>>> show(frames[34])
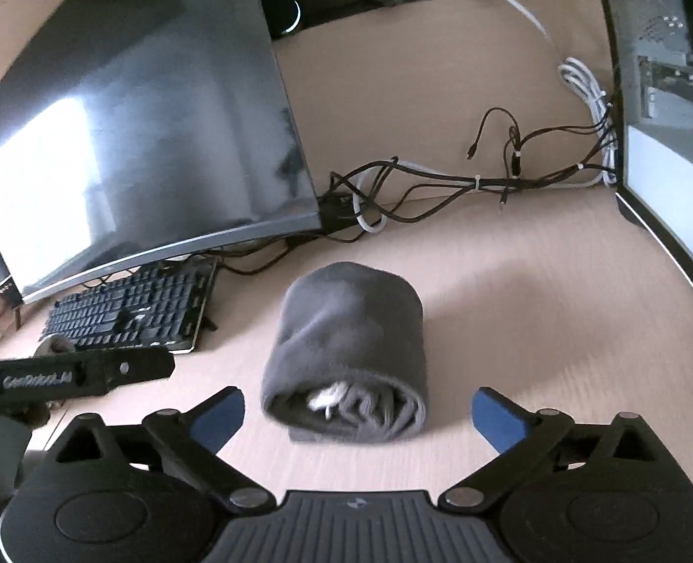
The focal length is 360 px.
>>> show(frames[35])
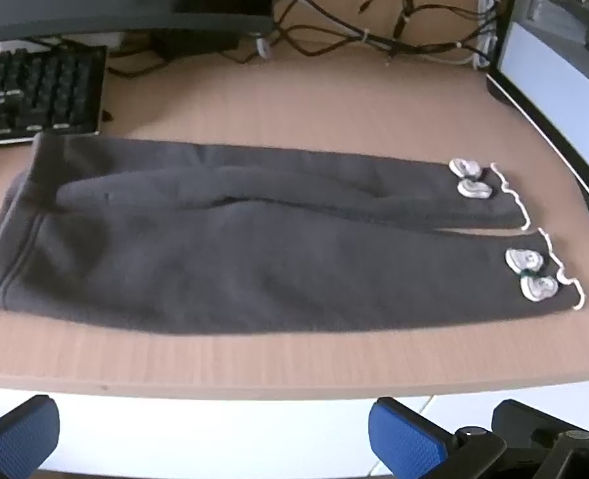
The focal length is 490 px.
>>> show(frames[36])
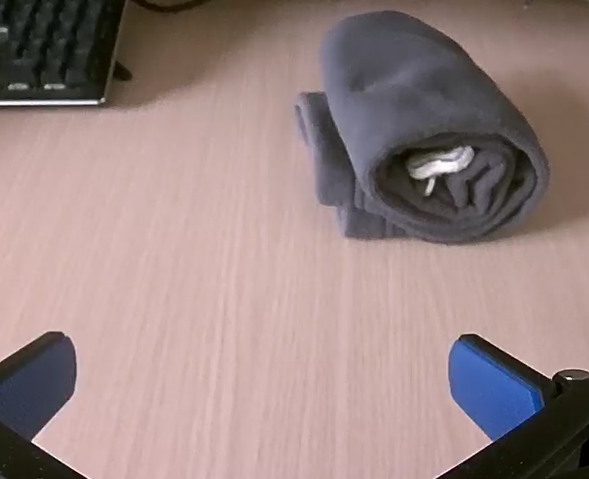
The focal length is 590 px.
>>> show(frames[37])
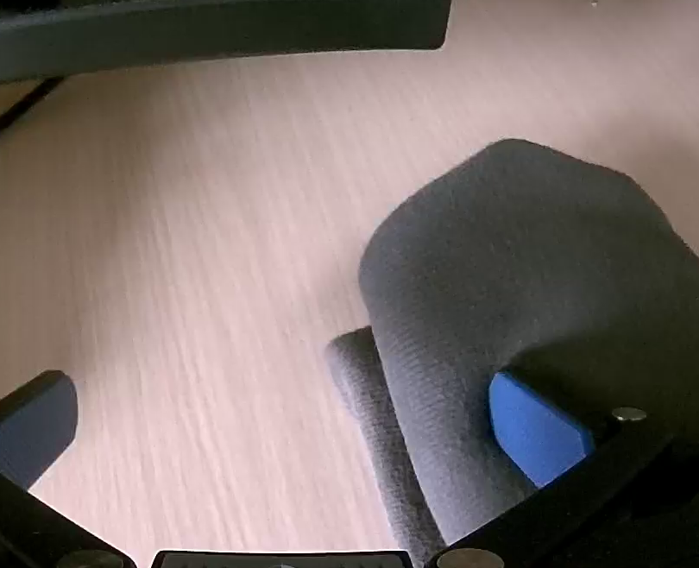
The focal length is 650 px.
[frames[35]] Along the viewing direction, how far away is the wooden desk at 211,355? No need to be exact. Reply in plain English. Roughly 11 in from the viewpoint.
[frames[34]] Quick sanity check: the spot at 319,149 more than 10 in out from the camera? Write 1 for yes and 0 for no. 1
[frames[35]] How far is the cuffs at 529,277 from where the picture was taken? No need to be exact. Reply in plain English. Depth: 14 in.
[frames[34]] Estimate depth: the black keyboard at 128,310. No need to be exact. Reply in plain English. Close to 18 in.
